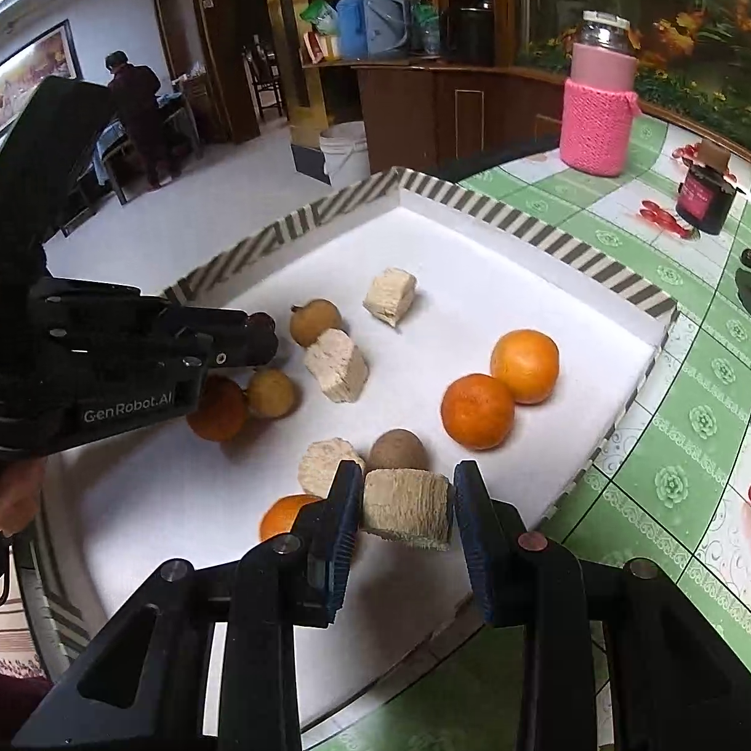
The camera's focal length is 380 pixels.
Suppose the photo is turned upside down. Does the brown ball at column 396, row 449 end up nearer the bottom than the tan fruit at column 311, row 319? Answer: No
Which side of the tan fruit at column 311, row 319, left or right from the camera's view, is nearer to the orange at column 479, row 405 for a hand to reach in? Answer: Right
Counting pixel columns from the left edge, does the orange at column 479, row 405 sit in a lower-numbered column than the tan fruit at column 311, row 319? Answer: No
